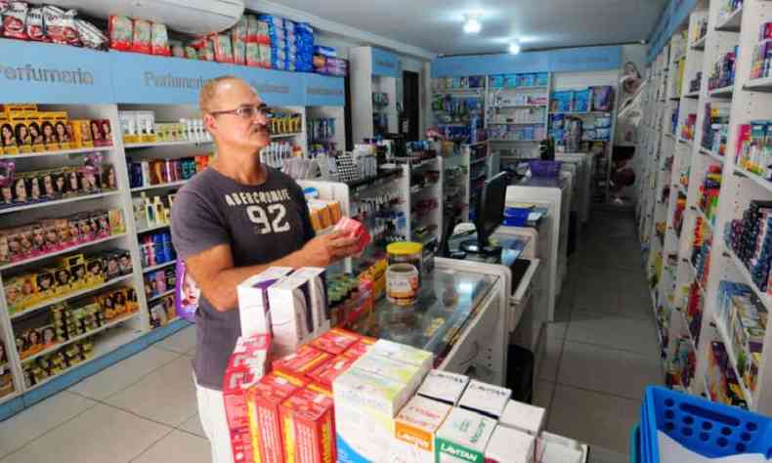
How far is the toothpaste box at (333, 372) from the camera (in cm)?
100.1
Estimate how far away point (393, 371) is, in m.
0.959
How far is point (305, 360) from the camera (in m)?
1.046
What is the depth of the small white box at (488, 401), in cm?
91.1
